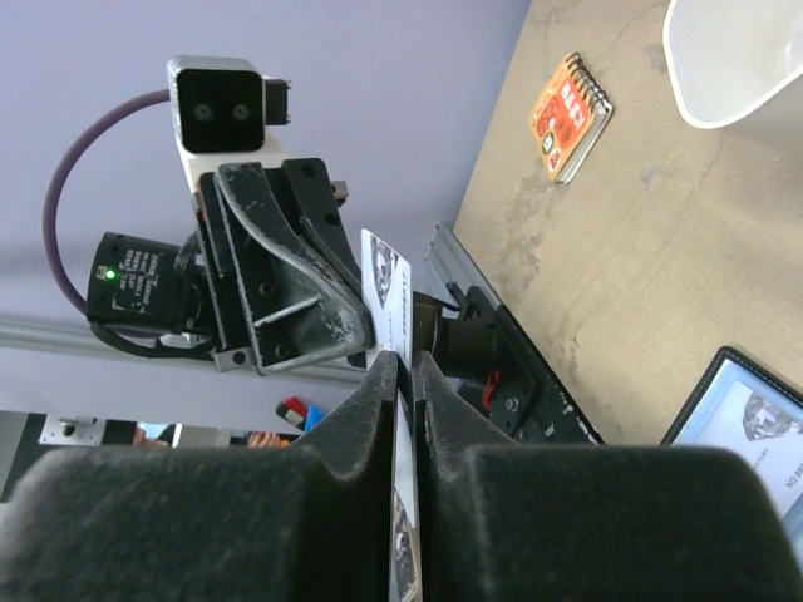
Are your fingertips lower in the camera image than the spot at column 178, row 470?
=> No.
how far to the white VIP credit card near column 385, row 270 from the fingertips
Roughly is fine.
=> Distance is 1 inch.
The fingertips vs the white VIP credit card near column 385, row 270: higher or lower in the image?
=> In the image, the fingertips appear lower than the white VIP credit card near column 385, row 270.
